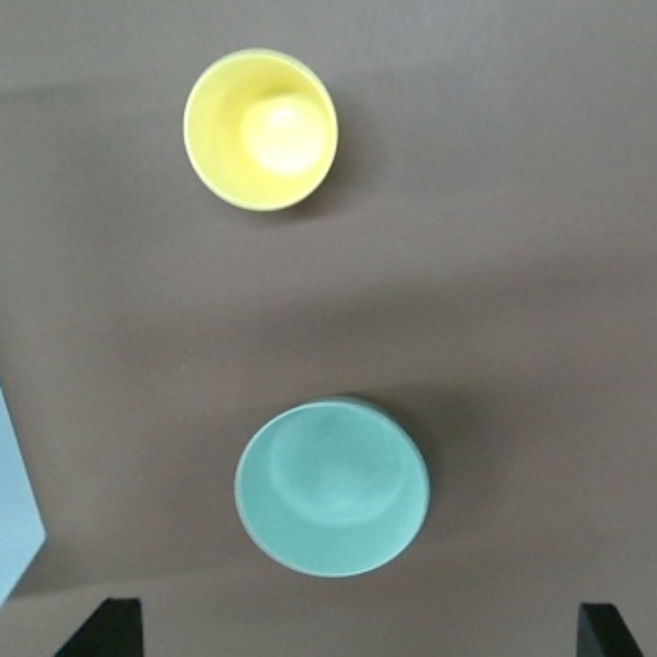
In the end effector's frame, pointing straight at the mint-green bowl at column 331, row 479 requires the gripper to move down.
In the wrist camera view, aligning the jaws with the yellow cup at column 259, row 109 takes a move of 79 mm left and 172 mm up.
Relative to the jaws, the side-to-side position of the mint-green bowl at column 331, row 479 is 45 mm left.
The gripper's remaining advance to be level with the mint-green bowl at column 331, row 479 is 344 mm.
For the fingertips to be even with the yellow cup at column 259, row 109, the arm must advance 282 mm.
